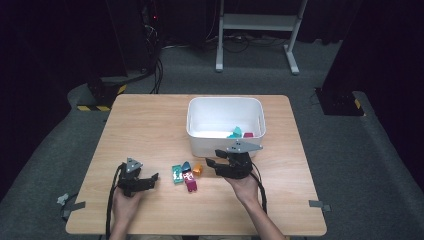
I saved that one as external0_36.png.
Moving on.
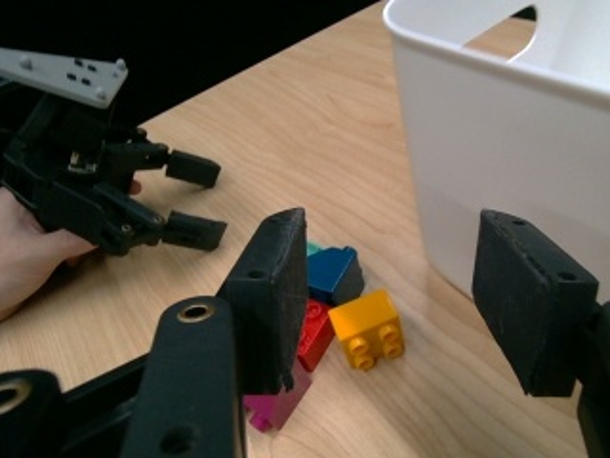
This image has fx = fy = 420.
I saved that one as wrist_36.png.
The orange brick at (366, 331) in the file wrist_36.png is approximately 0.030 m in width.
